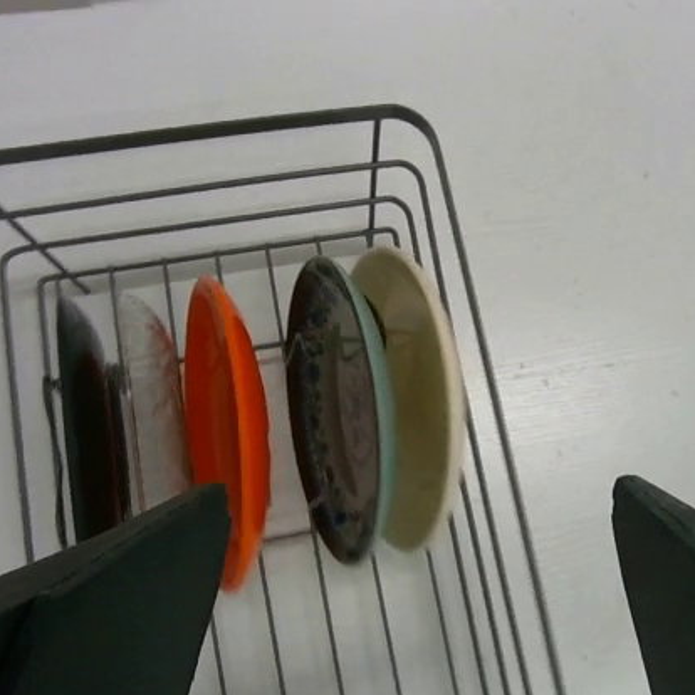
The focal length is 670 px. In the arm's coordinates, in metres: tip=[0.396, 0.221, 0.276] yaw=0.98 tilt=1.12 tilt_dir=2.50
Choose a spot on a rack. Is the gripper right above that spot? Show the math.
Rack: pixel (397, 679)
Spot straight below the gripper: (399, 532)
Gap right in the picture ≈ 0.002 m
Gap up in the picture ≈ -0.077 m
Picture right, in the arm's axes = (cos(yaw), sin(yaw)) = (cos(0.98), sin(0.98)) = (0.557, 0.830)
Picture up, in the arm's axes = (-sin(yaw), cos(yaw)) = (-0.830, 0.557)
Move = gap right × picture right + gap up × picture up = 0.002 × (0.557, 0.830) + (-0.077) × (-0.830, 0.557) = (0.065, -0.041) m
New position = tip + move = (0.396, 0.221) + (0.065, -0.041) = (0.461, 0.180) m
Length of the move = √(0.065² + (-0.041)²) = 0.077 m
Lined up (within 0.02 m)? 0.077 ≥ 0.02, so no
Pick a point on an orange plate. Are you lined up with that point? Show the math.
Orange plate: pixel (225, 390)
Spot straight below the gripper: (399, 532)
Gap right in the picture ≈ -0.074 m
Gap up in the picture ≈ 0.058 m
Picture right, in the arm's axes = (cos(yaw), sin(yaw)) = (cos(0.98), sin(0.98)) = (0.557, 0.830)
Picture up, in the arm's axes = (-sin(yaw), cos(yaw)) = (-0.830, 0.557)
Move = gap right × picture right + gap up × picture up = -0.074 × (0.557, 0.830) + 0.058 × (-0.830, 0.557) = (-0.089, -0.029) m
New position = tip + move = (0.396, 0.221) + (-0.089, -0.029) = (0.307, 0.192) m
Length of the move = √((-0.089)² + (-0.029)²) = 0.094 m
Lined up (within 0.02 m)? 0.094 ≥ 0.02, so no
